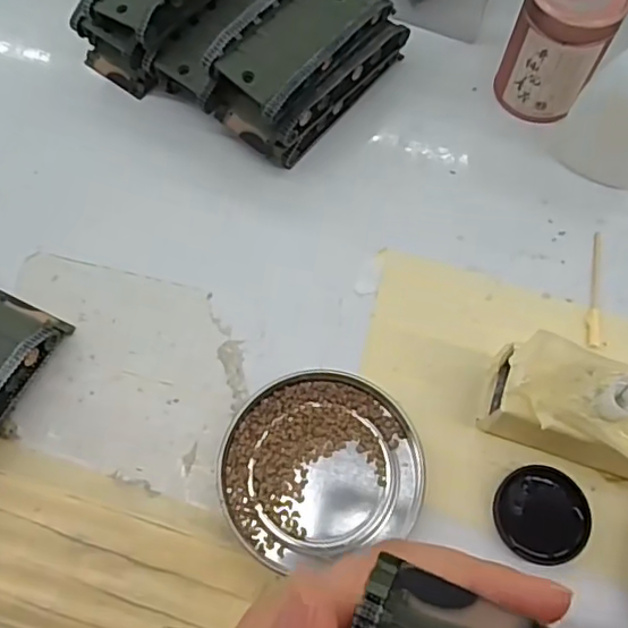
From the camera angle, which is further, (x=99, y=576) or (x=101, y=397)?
(x=101, y=397)

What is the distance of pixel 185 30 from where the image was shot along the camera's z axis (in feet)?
1.044

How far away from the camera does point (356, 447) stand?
0.872 feet

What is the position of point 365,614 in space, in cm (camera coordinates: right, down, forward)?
(1.2, 7.1, 15.4)

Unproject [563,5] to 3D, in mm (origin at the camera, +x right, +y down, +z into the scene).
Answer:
(111, -138, 282)

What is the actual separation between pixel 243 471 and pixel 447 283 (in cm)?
12.4

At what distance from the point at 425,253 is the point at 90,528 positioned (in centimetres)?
18.7

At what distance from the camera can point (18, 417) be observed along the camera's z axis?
271 mm

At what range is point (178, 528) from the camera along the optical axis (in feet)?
0.832

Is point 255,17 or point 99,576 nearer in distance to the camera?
point 99,576

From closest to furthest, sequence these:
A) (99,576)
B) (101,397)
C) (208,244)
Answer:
1. (99,576)
2. (101,397)
3. (208,244)

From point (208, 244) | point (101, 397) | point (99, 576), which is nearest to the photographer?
point (99, 576)

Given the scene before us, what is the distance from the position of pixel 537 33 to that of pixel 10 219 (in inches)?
10.45

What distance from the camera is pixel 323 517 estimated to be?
25.6 cm

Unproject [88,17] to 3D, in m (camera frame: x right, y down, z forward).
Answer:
(-0.113, -0.149, 0.317)

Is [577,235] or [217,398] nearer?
[217,398]

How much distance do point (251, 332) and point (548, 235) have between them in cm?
14.9

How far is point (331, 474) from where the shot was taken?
0.262 metres

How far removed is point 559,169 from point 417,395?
0.462 ft

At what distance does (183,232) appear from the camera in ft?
1.012

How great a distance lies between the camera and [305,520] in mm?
255

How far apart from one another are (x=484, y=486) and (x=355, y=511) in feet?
0.172

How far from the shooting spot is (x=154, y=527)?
0.829 feet
